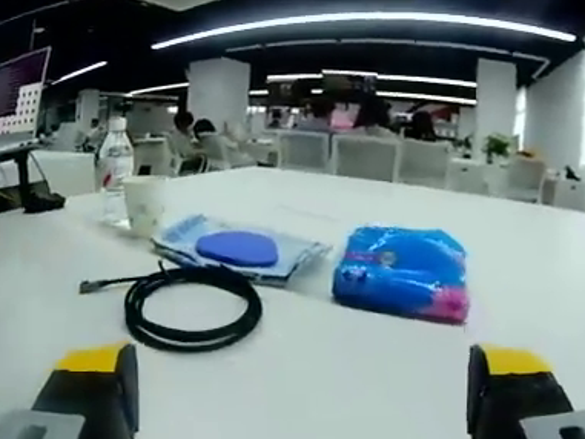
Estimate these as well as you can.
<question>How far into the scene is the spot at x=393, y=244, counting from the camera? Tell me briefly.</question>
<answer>32.0 centimeters from the camera.</answer>
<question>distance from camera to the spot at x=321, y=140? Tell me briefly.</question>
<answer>Roughly 265.1 centimeters.</answer>
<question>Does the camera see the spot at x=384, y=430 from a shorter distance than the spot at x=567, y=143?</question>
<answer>yes</answer>
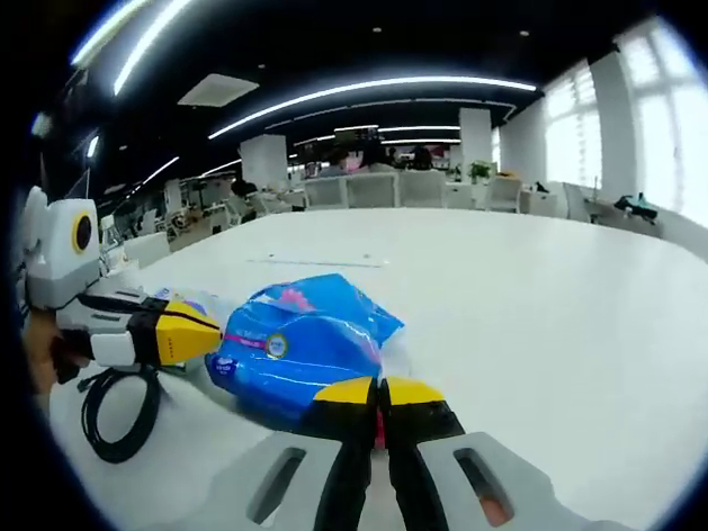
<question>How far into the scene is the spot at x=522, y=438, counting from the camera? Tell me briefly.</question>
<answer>9.0 centimeters from the camera.</answer>
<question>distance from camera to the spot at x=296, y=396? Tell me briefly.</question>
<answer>Roughly 11.3 centimeters.</answer>
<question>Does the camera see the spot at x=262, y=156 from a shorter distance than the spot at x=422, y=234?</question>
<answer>no</answer>
